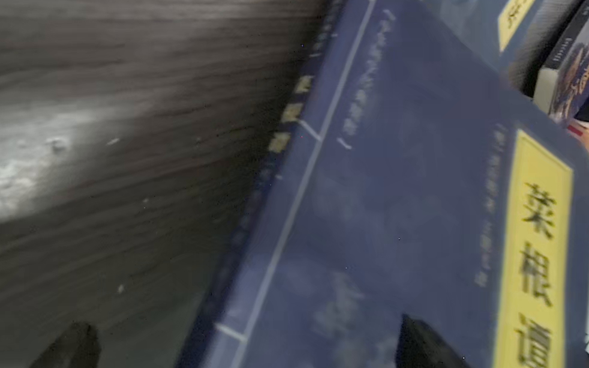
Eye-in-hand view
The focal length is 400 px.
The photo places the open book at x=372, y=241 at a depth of 13.0 cm.
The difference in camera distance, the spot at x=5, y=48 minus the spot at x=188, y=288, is -7.7 cm.
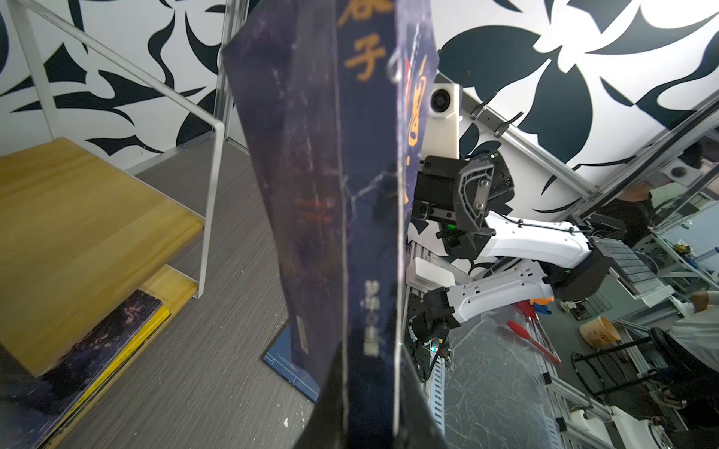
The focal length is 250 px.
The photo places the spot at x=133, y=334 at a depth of 33.6 cm.
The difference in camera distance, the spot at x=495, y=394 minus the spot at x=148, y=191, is 32.1 cm.
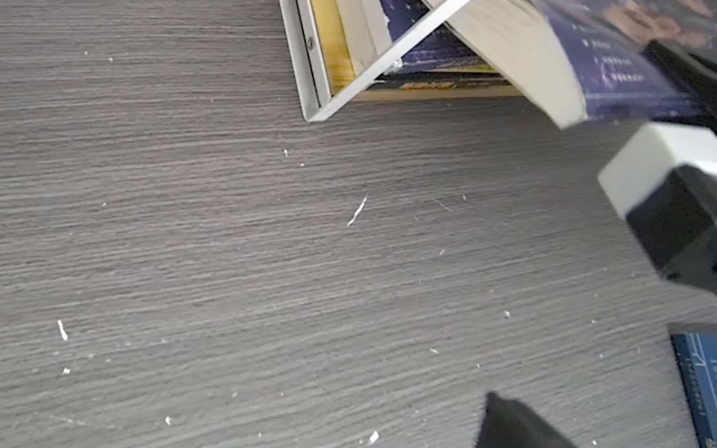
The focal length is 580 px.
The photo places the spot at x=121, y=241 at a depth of 29.9 cm.
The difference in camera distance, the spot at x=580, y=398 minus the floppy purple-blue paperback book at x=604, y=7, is 11.0 cm.
